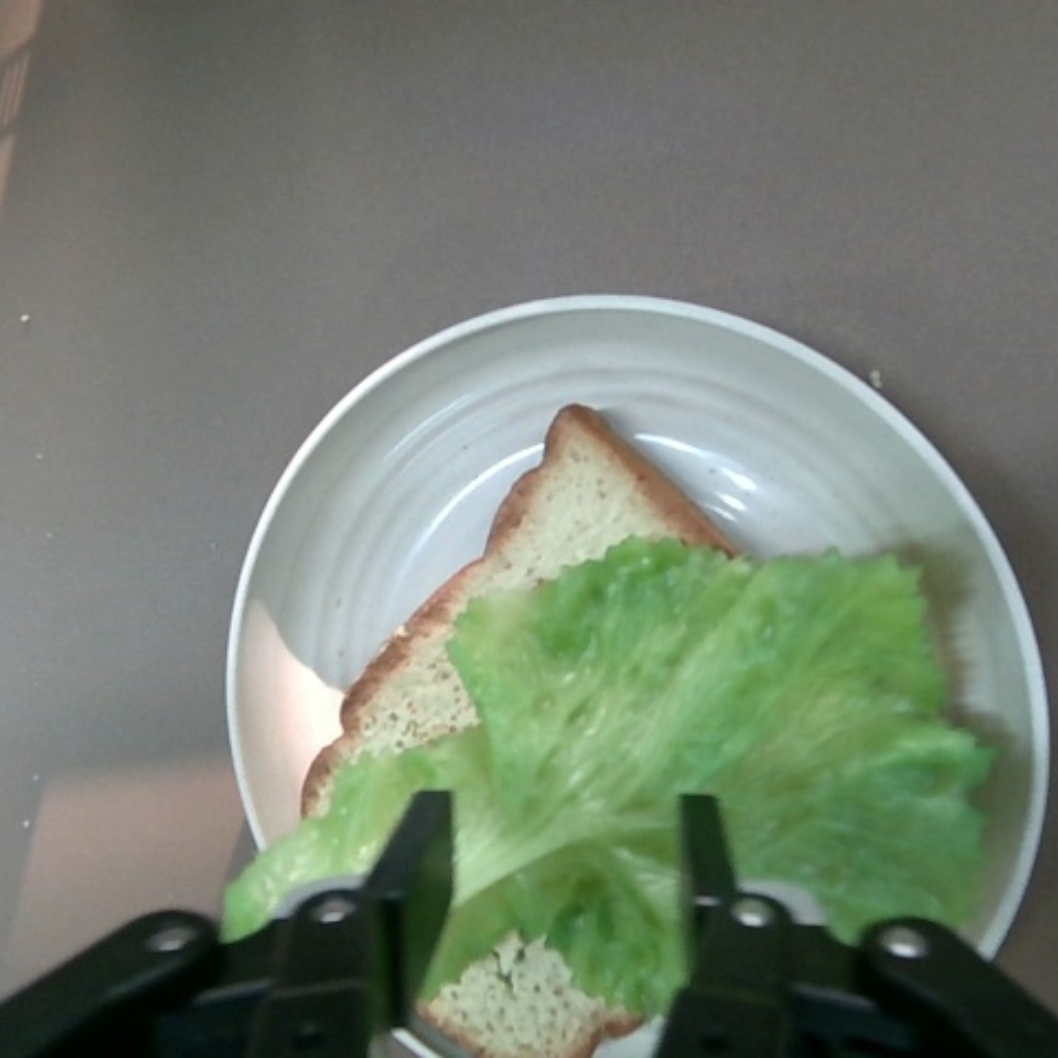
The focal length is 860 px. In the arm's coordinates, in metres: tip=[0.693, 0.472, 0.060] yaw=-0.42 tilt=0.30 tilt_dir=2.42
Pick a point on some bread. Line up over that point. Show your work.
Bread: pixel (591, 494)
Spot straight below the gripper: (581, 829)
Error right in the picture ≈ -0.007 m
Error up in the picture ≈ 0.067 m
Picture right, in the arm's axes = (cos(yaw), sin(yaw)) = (cos(-0.42), sin(-0.42)) = (0.913, -0.408)
Picture up, in the arm's axes = (-sin(yaw), cos(yaw)) = (0.408, 0.913)
Move = error right * picture right + error up * picture up = -0.007 * (0.913, -0.408) + 0.067 * (0.408, 0.913) = (0.021, 0.064) m
Target = tip + move = (0.693, 0.472) + (0.021, 0.064) = (0.714, 0.536) m
Length of the move = sqrt(0.021^2 + 0.064^2) = 0.067 m
Lined up before the move (within 0.02 m)? 0.067 >= 0.02, so no
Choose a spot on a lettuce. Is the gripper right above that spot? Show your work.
Lettuce: pixel (666, 671)
Spot straight below the gripper: (581, 829)
Error right in the picture ≈ 0.017 m
Error up in the picture ≈ 0.032 m
Picture right, in the arm's axes = (cos(yaw), sin(yaw)) = (cos(-0.42), sin(-0.42)) = (0.913, -0.408)
Picture up, in the arm's axes = (-sin(yaw), cos(yaw)) = (0.408, 0.913)
Move = error right * picture right + error up * picture up = 0.017 * (0.913, -0.408) + 0.032 * (0.408, 0.913) = (0.029, 0.022) m
Target = tip + move = (0.693, 0.472) + (0.029, 0.022) = (0.722, 0.494) m
Length of the move = sqrt(0.029^2 + 0.022^2) = 0.036 m
Lined up (within 0.02 m)? 0.036 >= 0.02, so no
